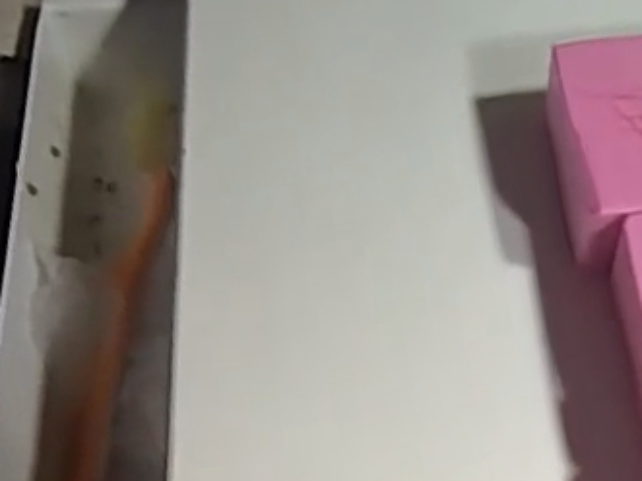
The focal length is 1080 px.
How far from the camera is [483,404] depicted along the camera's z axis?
257 mm

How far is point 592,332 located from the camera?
0.26 meters

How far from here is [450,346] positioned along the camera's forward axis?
0.27 meters

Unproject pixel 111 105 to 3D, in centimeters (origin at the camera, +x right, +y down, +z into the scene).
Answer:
(-7.7, -5.1, 42.2)

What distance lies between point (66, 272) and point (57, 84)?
7.8 centimetres

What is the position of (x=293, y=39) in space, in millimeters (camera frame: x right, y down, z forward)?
(-7, -60, 326)

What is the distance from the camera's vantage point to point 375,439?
0.851ft

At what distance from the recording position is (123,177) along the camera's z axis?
0.42m

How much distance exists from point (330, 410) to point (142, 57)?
193mm

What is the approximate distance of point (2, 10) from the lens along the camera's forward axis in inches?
16.48

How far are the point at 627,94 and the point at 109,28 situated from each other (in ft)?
0.70

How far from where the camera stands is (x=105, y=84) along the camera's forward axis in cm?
42.0

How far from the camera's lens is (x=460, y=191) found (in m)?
0.29

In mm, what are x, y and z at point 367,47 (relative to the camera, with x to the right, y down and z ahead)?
(14, -57, 318)

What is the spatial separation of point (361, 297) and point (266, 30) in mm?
94

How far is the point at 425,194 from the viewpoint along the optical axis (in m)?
0.29
